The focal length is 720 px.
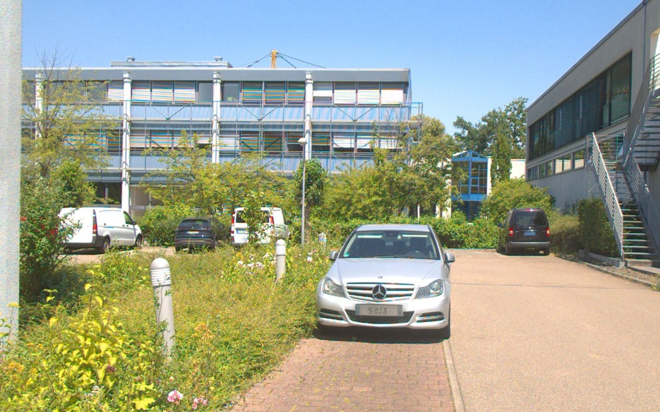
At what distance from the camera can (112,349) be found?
214 inches

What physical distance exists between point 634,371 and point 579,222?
2244 centimetres

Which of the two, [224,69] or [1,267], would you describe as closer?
[1,267]

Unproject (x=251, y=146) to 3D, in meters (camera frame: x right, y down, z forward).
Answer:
(-5.06, -3.67, 46.72)

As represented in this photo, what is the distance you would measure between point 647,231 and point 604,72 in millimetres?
10209

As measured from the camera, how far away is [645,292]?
15.8 m

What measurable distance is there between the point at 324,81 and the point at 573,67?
1504 centimetres

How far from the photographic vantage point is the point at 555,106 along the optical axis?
149 ft

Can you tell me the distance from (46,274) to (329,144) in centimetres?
3024

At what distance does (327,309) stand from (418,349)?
4.10ft

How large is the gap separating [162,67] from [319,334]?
159 ft

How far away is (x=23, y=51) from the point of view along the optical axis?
35.2ft

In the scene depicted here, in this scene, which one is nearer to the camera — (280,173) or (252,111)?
(280,173)

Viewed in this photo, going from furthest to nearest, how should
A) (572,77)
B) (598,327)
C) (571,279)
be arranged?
(572,77) → (571,279) → (598,327)

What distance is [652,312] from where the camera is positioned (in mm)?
12376

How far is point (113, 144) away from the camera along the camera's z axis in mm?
53143

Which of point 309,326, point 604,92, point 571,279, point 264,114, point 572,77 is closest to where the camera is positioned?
point 309,326

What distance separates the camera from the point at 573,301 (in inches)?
550

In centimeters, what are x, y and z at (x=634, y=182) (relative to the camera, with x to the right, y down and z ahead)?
(1037, -76, 2437)

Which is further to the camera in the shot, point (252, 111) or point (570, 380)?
point (252, 111)

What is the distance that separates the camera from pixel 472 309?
12.4 meters

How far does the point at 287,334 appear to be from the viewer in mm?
8635

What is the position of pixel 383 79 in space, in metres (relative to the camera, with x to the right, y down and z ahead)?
(3.39, -7.62, 45.42)
